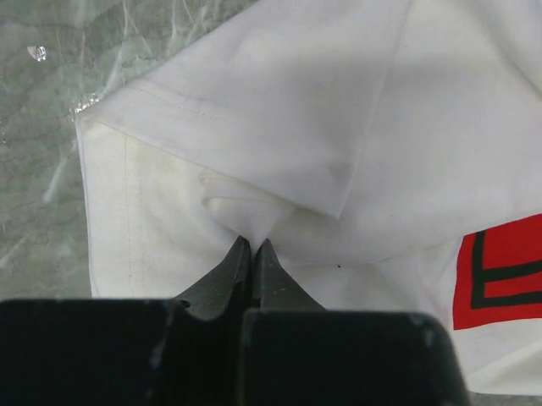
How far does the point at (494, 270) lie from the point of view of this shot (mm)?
179

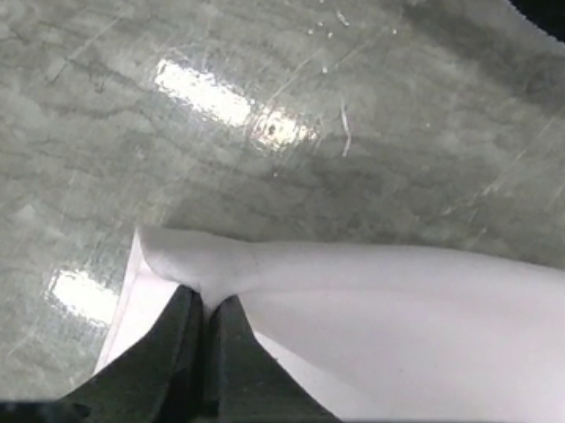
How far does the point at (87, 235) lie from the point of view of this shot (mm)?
263

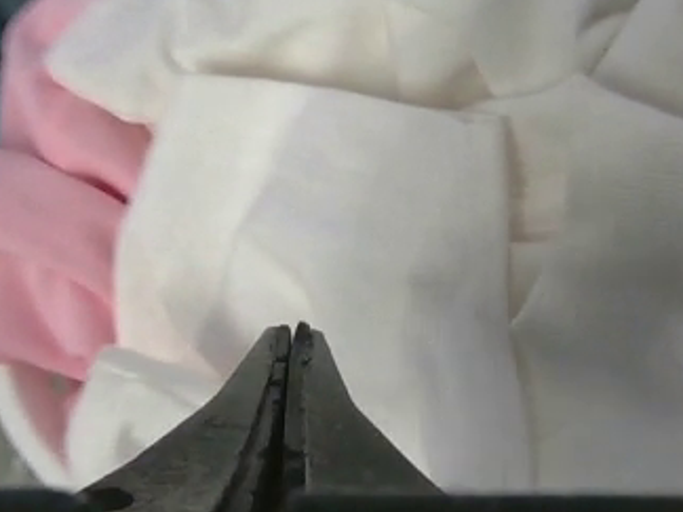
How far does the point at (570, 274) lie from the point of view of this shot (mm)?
150

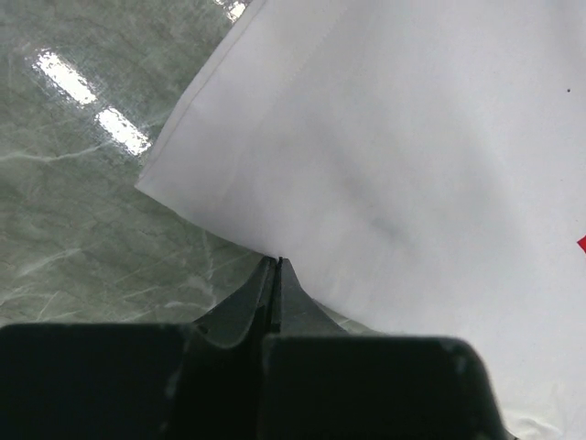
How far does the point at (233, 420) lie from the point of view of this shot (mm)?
61

